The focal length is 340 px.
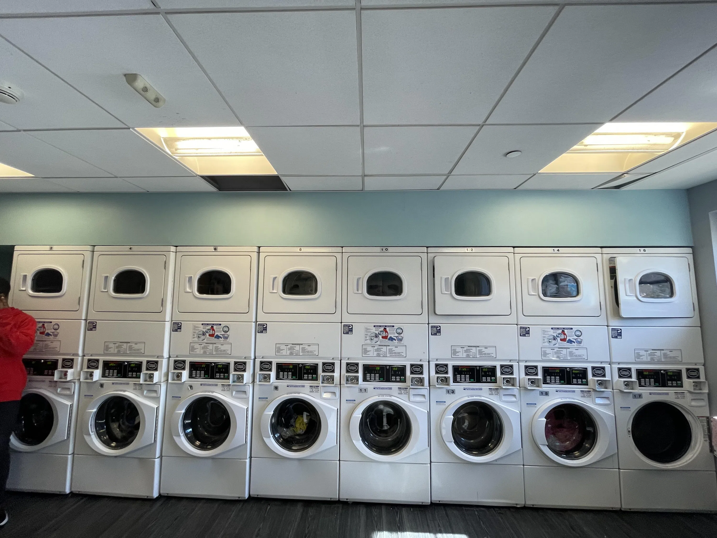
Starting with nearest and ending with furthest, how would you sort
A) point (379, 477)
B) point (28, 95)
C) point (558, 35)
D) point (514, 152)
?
point (558, 35) → point (28, 95) → point (514, 152) → point (379, 477)

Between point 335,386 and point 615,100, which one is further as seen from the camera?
point 335,386

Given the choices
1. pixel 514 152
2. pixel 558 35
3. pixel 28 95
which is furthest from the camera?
pixel 514 152

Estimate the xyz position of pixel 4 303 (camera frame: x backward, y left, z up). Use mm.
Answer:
(-2783, 2930, -284)

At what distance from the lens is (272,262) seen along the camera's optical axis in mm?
3023

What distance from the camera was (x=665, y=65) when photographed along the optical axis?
1.42 m

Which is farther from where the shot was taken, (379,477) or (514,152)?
(379,477)

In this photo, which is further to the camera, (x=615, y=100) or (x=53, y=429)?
(x=53, y=429)

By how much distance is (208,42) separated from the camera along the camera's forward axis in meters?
1.31

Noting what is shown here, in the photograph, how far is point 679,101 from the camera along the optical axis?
169 centimetres

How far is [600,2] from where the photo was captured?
1132mm

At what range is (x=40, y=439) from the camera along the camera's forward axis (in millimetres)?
2988

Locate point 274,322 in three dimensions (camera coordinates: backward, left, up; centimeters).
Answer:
(-296, 74, -47)

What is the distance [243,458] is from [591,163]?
3705 mm

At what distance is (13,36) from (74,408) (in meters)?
2.90

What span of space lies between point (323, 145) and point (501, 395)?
2430 mm

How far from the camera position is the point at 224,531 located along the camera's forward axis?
2436 millimetres

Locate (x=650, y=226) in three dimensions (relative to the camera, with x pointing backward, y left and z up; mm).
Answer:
(-2955, -2572, 373)

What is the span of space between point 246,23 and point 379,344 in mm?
2365

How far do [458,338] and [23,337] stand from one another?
3474 mm

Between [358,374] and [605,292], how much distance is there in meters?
2.24

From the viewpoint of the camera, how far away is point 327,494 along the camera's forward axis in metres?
2.78

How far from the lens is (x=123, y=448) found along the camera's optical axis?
2.84m
